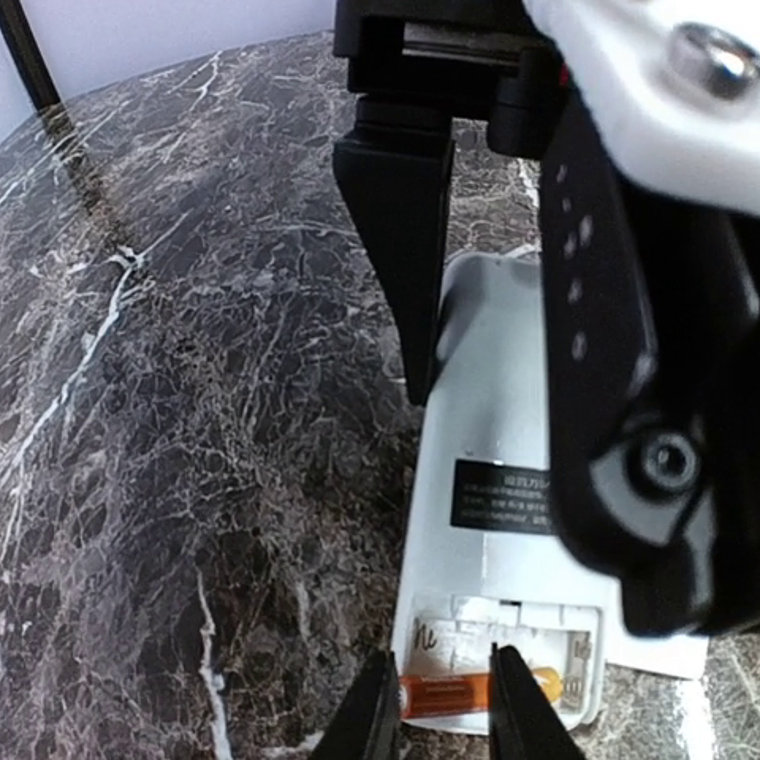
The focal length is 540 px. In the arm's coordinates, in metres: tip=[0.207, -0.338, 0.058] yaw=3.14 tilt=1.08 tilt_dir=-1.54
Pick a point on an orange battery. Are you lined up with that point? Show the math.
Orange battery: at (425, 695)
Where the gripper would land if lowered vertically: (450, 680)
Error right in the picture ≈ -0.006 m
Error up in the picture ≈ -0.004 m
Picture right, in the arm's axes = (cos(yaw), sin(yaw)) = (cos(3.14), sin(3.14)) = (-1.000, 0.002)
Picture up, in the arm's axes = (-sin(yaw), cos(yaw)) = (-0.002, -1.000)
Move = error right × picture right + error up × picture up = -0.006 × (-1.000, 0.002) + (-0.004) × (-0.002, -1.000) = (0.006, 0.004) m
Goal = tip + move = (0.207, -0.338) + (0.006, 0.004) = (0.213, -0.334) m
Distance to move = √(0.006² + 0.004²) = 0.007 m
Lined up (within 0.02 m)? 0.007 < 0.02, so yes
